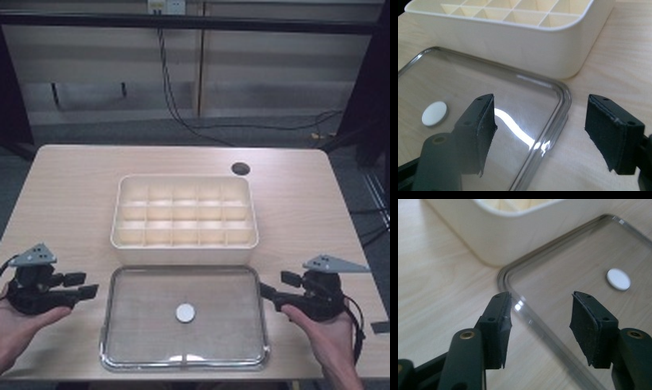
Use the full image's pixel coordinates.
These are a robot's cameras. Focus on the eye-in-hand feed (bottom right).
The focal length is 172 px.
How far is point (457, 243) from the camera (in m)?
0.214
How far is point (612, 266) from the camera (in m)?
0.265
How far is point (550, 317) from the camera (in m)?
0.191
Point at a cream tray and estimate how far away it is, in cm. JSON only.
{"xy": [523, 235], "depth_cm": 17.8}
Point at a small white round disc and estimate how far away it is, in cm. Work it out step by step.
Pixel: (618, 279)
Edge pixels: (609, 270), (627, 288)
Span in pixels = √((627 − 609)² + (288 − 270)²) = 25 px
Actual span ≈ 3.5 cm
Depth = focal length × actual span / span in pixels = 172 × 3.5 / 25 = 24.1 cm
